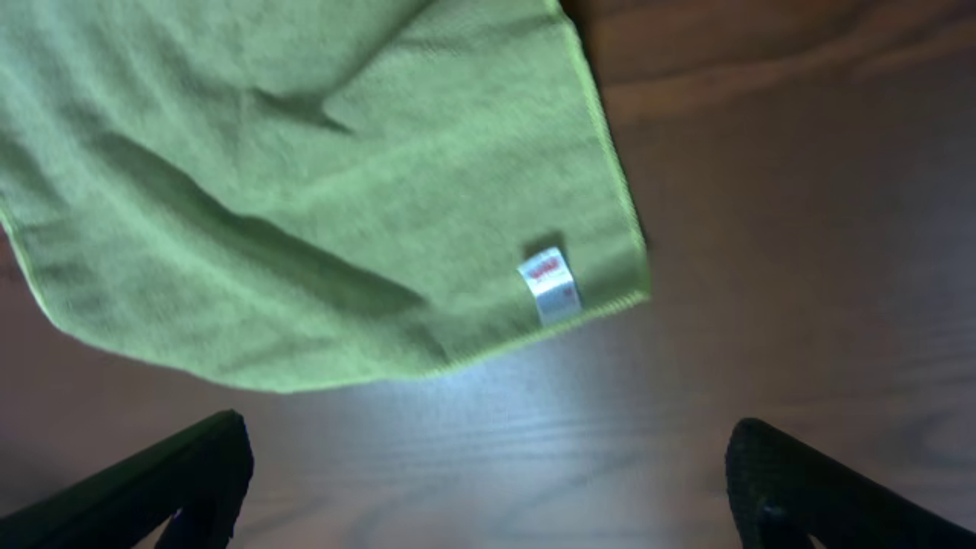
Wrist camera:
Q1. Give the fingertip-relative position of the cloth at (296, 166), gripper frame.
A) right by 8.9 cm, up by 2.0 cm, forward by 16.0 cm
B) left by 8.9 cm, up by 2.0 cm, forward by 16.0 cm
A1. B) left by 8.9 cm, up by 2.0 cm, forward by 16.0 cm

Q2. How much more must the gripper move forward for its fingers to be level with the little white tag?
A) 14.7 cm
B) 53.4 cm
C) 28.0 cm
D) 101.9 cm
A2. A) 14.7 cm

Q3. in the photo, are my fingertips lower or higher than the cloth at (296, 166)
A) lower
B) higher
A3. A) lower

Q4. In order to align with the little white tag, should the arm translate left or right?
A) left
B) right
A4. B) right

